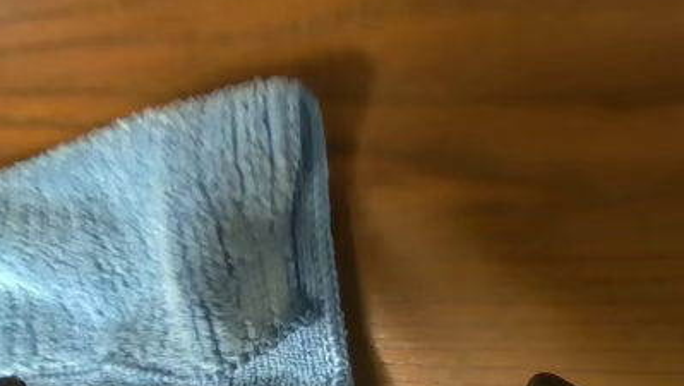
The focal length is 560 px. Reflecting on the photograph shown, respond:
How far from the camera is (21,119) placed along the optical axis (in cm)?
19.2

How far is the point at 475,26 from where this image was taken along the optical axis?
0.152 meters

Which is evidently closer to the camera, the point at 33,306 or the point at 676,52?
the point at 676,52

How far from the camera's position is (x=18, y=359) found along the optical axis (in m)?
0.162

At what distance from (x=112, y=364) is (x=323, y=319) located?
6.6 centimetres

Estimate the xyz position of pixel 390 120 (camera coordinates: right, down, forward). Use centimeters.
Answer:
(1.3, -1.9, 15.6)

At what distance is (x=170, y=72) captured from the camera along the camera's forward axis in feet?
0.578

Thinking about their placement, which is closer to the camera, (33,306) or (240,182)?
(240,182)

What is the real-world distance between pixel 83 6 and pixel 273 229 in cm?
11.5

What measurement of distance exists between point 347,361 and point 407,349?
0.018 m

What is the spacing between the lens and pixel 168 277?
0.144 m

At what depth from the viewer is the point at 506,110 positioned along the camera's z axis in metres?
0.148

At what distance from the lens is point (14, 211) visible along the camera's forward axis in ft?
0.530

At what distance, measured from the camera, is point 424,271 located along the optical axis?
150 millimetres

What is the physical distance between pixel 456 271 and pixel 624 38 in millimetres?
68

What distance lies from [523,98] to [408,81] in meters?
0.029

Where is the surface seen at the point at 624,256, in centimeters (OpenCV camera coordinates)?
(6.5, 1.5, 13.8)

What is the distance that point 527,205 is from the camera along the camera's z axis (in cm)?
14.5

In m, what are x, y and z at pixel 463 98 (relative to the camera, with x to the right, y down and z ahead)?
(0.031, -0.024, 0.151)
